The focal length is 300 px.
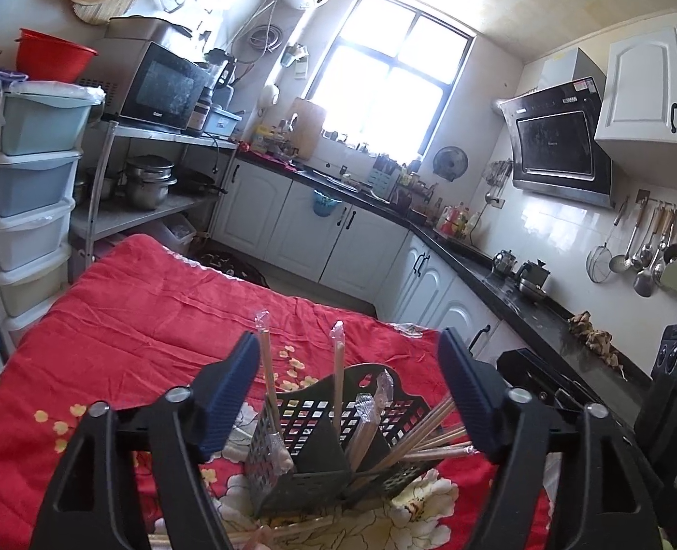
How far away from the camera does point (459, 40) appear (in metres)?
1.99

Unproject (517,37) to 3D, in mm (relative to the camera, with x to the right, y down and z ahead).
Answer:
(1548, -2047, 1598)

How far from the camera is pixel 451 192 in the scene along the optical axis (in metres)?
2.31

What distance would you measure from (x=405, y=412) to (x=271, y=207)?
1.74m

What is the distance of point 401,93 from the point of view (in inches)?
85.85

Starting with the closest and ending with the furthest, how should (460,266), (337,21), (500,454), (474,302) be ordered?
(500,454) < (474,302) < (460,266) < (337,21)

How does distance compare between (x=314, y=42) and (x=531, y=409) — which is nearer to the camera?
(x=531, y=409)

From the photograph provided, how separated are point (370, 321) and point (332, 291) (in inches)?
55.83

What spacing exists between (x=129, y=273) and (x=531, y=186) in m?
1.94

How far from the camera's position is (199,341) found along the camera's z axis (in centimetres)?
39.3

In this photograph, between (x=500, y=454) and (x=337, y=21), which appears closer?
(x=500, y=454)

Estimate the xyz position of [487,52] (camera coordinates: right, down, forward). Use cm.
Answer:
(138.8, -206.3, 193.4)

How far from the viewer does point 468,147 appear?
2215 millimetres

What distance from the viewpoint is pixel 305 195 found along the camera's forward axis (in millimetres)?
1836

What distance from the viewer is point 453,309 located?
107.2 cm

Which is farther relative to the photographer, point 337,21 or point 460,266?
point 337,21

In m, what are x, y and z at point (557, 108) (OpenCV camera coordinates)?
(1.083, -0.812, 0.997)

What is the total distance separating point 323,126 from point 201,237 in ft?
4.36

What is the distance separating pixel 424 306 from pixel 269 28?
2.07 m

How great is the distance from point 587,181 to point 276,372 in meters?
1.48

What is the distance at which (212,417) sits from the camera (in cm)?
7.4

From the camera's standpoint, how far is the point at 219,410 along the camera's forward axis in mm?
79

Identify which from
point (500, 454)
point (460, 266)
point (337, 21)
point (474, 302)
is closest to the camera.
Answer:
point (500, 454)
